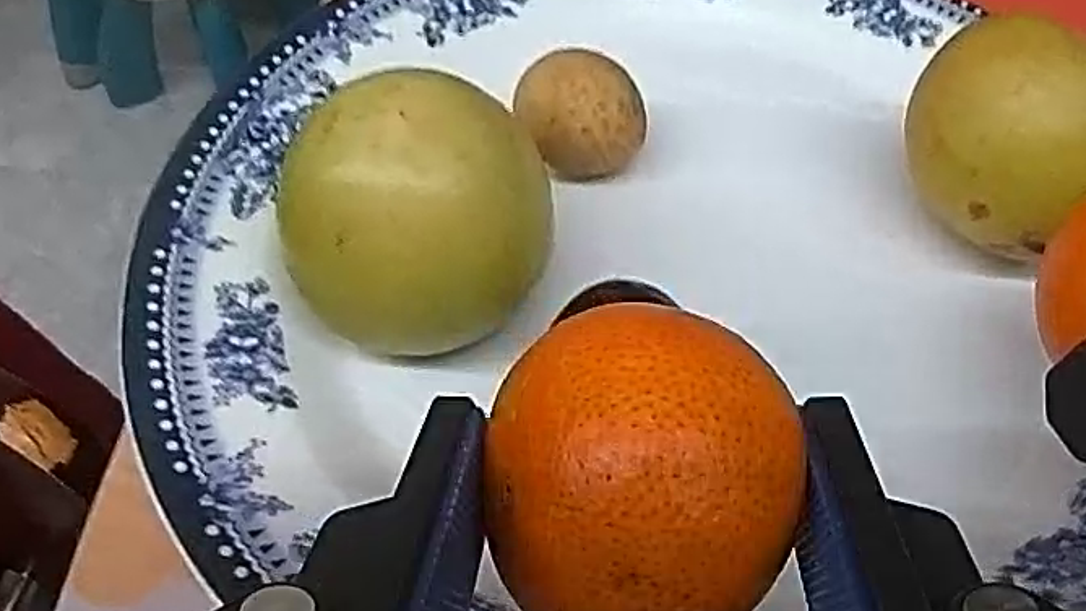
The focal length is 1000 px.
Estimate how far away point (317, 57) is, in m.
0.22
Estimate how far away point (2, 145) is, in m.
1.23
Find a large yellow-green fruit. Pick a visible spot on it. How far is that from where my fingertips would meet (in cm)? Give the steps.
Where the fingertips would meet: pixel (635, 431), depth ≈ 13.1 cm
Large yellow-green fruit: pixel (418, 228), depth ≈ 15.4 cm
Forward = object depth − fingertip depth = 15.4 − 13.1 = 2.3 cm
Right of the fingertips ≈ -3.4 cm
Down from the fingertips ≈ -2.6 cm
Straight-line distance = √(forward² + right² + down²) = √(2.3² + (-3.4)² + (-2.6)²) = 4.9 cm
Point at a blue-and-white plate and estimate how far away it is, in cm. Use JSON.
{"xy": [770, 205], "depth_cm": 20.8}
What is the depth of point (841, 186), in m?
0.21
